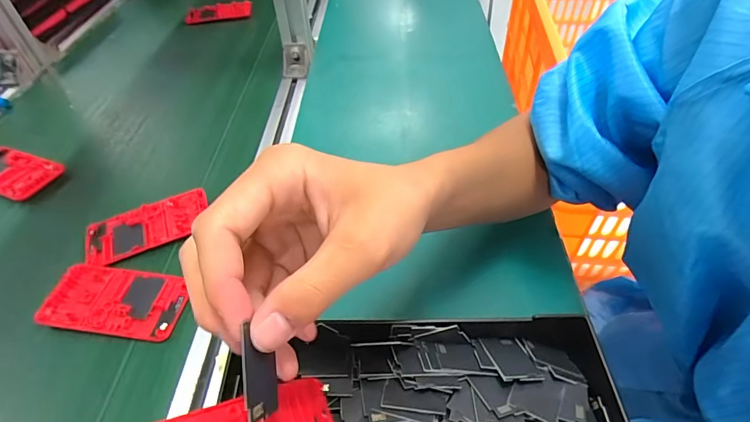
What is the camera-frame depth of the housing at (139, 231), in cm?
42.8
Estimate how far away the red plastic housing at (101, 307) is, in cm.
36.7
